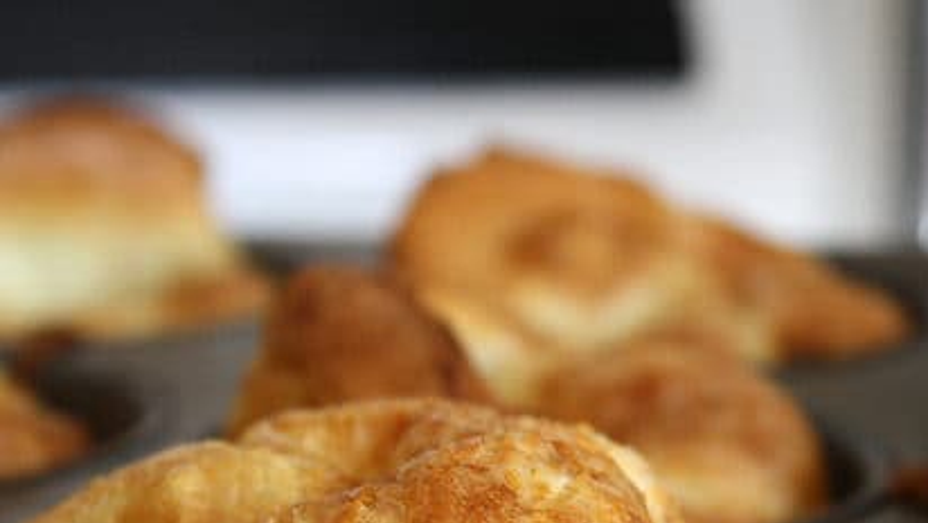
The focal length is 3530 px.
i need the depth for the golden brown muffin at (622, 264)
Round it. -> Approx. 57 centimetres.
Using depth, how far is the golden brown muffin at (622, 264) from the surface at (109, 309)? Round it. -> Approx. 9 centimetres.
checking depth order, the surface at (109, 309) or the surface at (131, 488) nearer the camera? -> The surface at (131, 488).
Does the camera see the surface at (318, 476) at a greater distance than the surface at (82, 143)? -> No.
